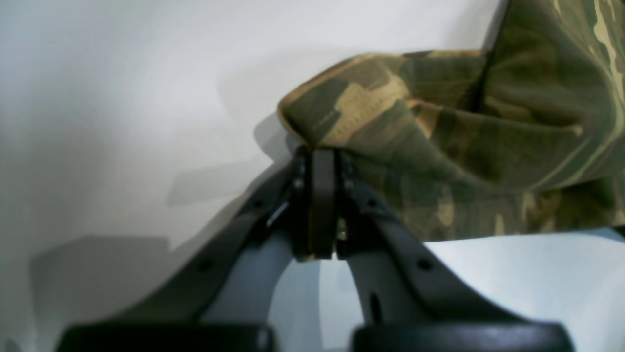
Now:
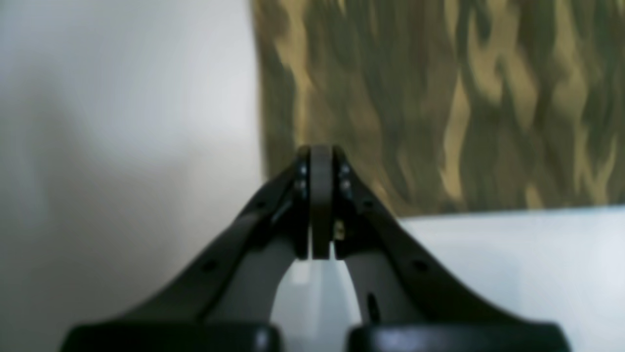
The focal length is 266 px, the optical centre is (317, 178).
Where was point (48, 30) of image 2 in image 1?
out of view
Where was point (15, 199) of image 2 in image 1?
out of view
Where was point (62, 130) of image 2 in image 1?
out of view
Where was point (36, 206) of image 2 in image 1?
out of view
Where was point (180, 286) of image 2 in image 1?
on the gripper
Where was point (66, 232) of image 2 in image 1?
out of view
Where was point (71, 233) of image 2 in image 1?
out of view
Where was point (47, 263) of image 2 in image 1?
out of view
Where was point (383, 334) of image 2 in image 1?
on the gripper
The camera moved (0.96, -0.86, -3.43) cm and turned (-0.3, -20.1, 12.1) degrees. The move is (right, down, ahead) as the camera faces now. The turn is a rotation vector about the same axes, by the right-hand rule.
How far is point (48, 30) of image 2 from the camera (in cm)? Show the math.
In image 1: out of view, so can't triangulate
Depth ≈ 16.3 cm
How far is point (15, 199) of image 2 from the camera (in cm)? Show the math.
In image 1: out of view, so can't triangulate
Depth ≈ 17.0 cm
